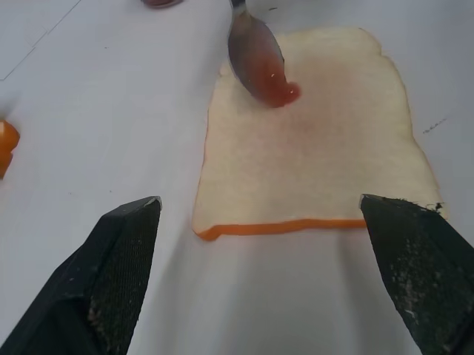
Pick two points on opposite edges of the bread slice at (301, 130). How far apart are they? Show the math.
Real span: about 10.5 cm
Opposite edges: (205, 139), (410, 121)
Span in the image = sqrt((410 - 205)^2 + (139 - 121)^2) = 206 px
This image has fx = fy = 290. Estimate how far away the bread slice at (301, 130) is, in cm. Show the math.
Distance = focal length * real span / span in the image = 290 * 10.5 / 206 = 14.8 cm
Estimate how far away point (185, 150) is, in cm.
17.8
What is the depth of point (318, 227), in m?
0.134
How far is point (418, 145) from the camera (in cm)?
13.6
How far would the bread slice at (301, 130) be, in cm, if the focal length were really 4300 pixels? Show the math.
Distance = focal length * real span / span in the image = 4300 * 10.5 / 206 = 219.2 cm
